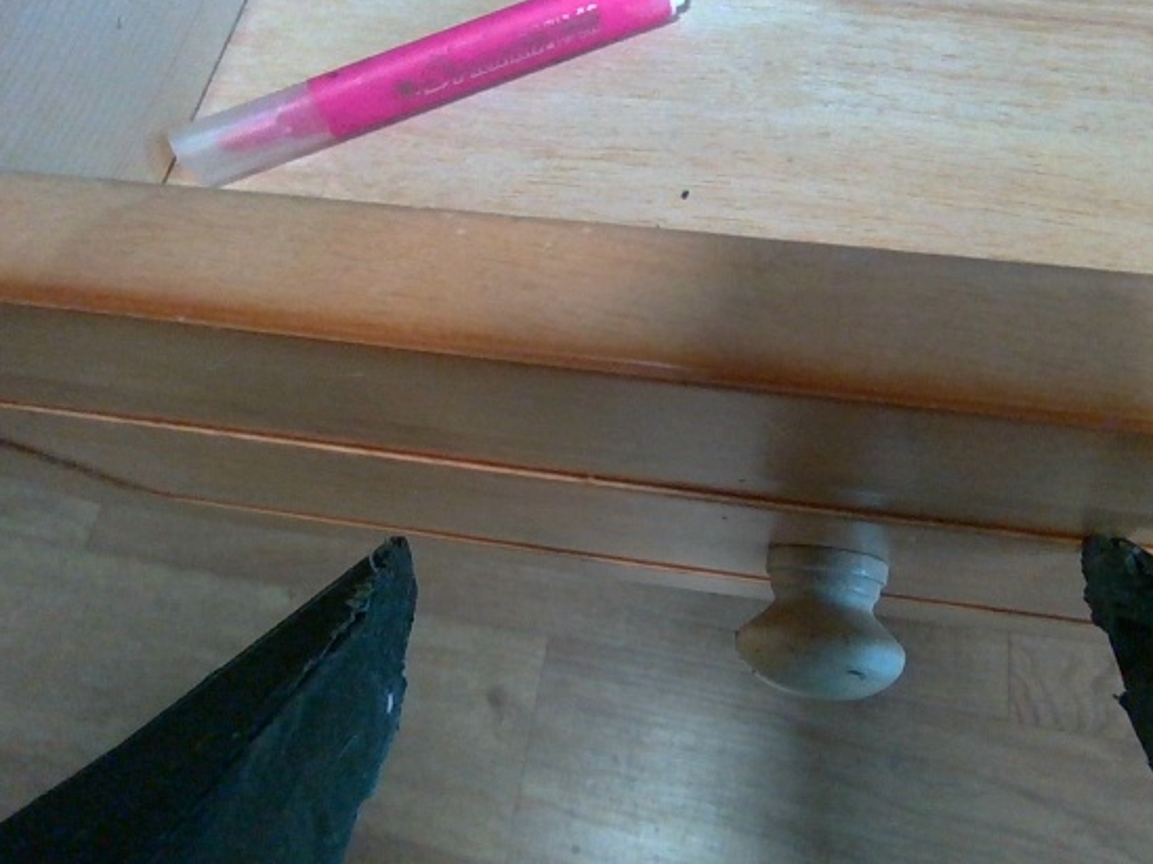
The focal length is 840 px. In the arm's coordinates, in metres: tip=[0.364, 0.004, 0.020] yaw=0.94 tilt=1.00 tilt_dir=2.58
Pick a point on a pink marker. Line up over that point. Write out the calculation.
Pink marker: pixel (274, 129)
Where the gripper would land: (738, 557)
Gap right in the picture: about -0.108 m
Gap up in the picture: about 0.113 m
Picture right, in the arm's axes = (cos(yaw), sin(yaw)) = (cos(0.94), sin(0.94)) = (0.590, 0.808)
Picture up, in the arm's axes = (-sin(yaw), cos(yaw)) = (-0.808, 0.590)
Move = gap right * picture right + gap up * picture up = -0.108 * (0.590, 0.808) + 0.113 * (-0.808, 0.590) = (-0.155, -0.021) m
Target = tip + move = (0.364, 0.004) + (-0.155, -0.021) = (0.209, -0.017) m
Distance to move = sqrt((-0.155)^2 + (-0.021)^2) = 0.156 m
Already lined up (within 0.02 m)? 0.156 >= 0.02, so no
